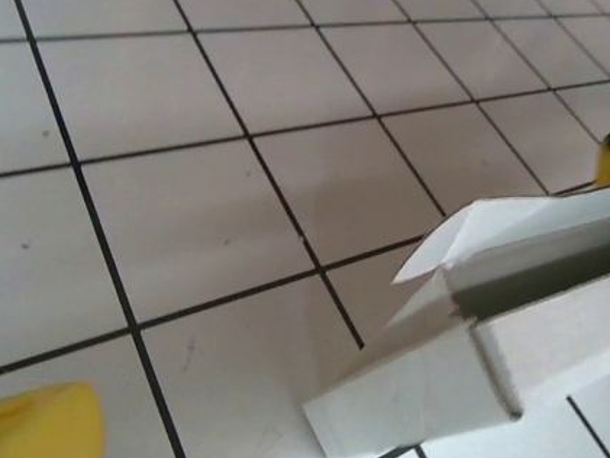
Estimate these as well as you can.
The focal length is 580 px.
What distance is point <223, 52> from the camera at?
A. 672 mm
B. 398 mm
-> B. 398 mm
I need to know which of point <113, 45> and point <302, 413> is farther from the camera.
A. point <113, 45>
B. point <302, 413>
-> A. point <113, 45>
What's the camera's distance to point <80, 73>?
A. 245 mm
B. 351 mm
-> B. 351 mm
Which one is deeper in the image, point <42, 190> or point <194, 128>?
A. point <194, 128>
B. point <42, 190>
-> A. point <194, 128>
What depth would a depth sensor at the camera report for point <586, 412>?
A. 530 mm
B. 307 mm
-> B. 307 mm
